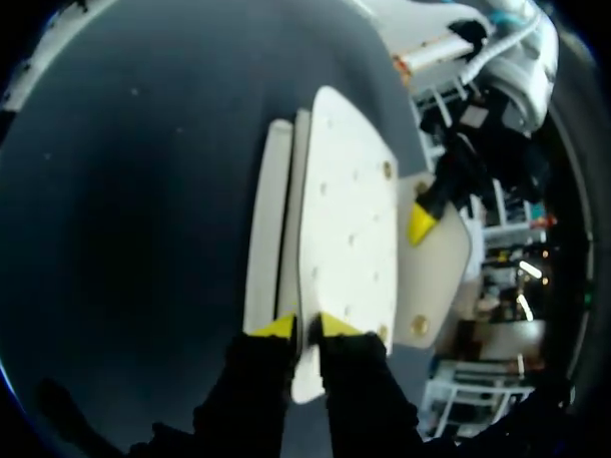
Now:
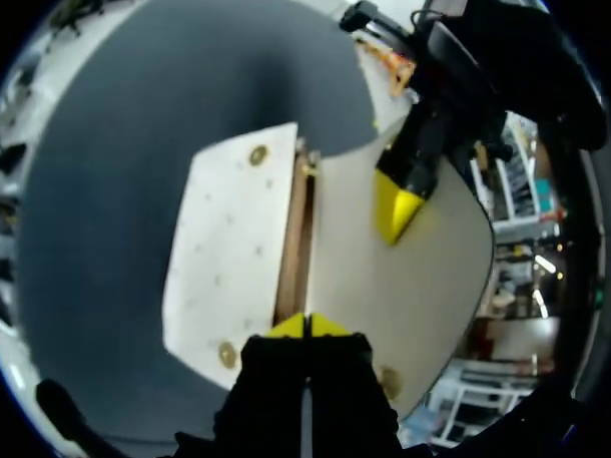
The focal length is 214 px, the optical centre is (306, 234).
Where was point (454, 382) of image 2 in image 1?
[446, 383]
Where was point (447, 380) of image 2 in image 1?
[439, 381]
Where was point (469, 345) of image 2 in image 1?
[456, 346]
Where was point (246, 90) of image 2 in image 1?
[330, 67]
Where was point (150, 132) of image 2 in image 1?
[239, 75]
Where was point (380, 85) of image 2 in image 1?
hidden
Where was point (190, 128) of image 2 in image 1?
[288, 86]
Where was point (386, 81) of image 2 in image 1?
hidden
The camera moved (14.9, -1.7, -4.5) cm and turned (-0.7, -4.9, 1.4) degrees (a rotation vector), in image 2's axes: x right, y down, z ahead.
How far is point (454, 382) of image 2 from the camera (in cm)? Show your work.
In image 1: (446, 383)
Lens distortion: too large to triangulate
Depth ≈ 178.6 cm
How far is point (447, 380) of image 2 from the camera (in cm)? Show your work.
In image 1: (439, 381)
Lens distortion: too large to triangulate
Depth ≈ 192.4 cm
